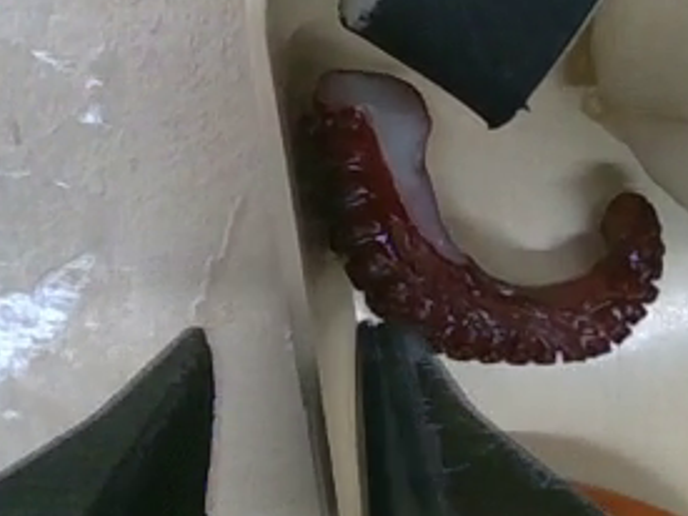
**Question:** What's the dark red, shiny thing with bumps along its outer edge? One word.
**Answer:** Tentacle

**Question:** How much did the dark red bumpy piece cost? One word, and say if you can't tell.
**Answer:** Unknown

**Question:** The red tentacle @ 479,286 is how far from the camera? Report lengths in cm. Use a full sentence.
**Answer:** The picture puts the red tentacle @ 479,286 at a depth of 15.3 centimetres.

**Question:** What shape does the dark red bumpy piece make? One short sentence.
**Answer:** It's curved, roughly like a letter J or a hook.

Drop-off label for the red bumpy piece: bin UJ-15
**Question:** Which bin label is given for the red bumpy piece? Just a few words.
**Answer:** Bin UJ-15

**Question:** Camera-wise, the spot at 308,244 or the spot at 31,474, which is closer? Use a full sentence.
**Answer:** In the comparison between the spot at 308,244 and the spot at 31,474, the closer to the camera is the spot at 31,474.

